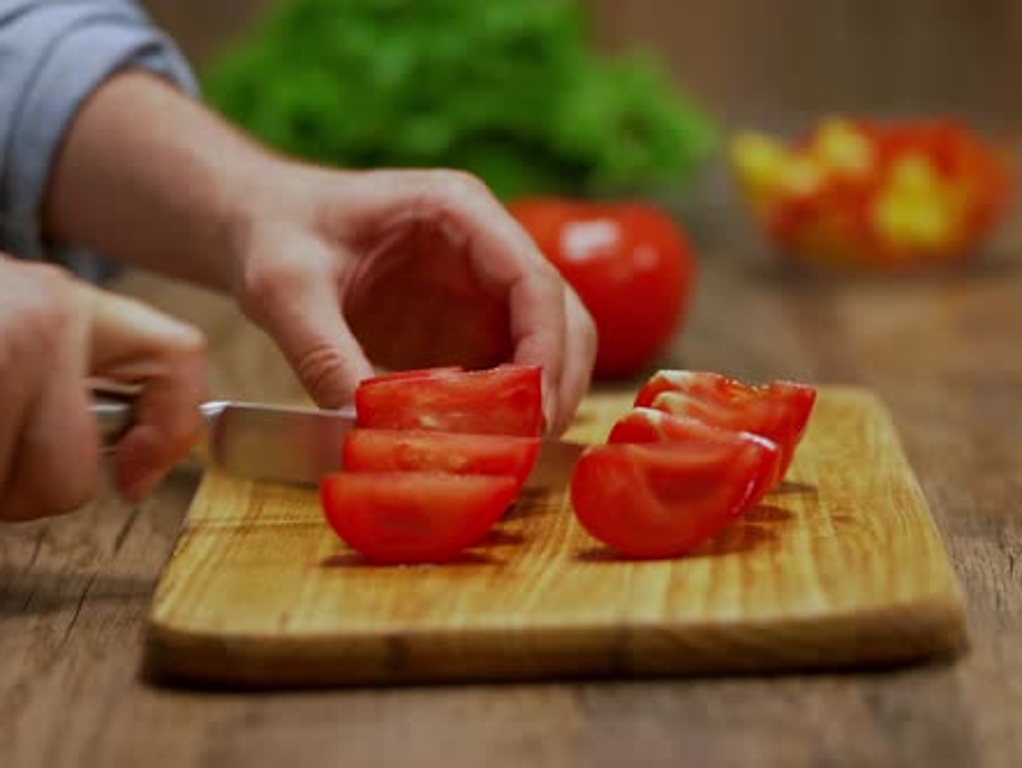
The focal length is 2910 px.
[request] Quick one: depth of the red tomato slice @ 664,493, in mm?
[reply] 939 millimetres
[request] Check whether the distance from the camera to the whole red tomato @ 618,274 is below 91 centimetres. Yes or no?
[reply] no
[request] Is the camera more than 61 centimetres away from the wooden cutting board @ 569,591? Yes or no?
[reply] yes
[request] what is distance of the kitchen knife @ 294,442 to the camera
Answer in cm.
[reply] 103.2 centimetres
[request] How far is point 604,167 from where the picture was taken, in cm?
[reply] 175.2 centimetres
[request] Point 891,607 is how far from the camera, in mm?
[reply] 886 millimetres
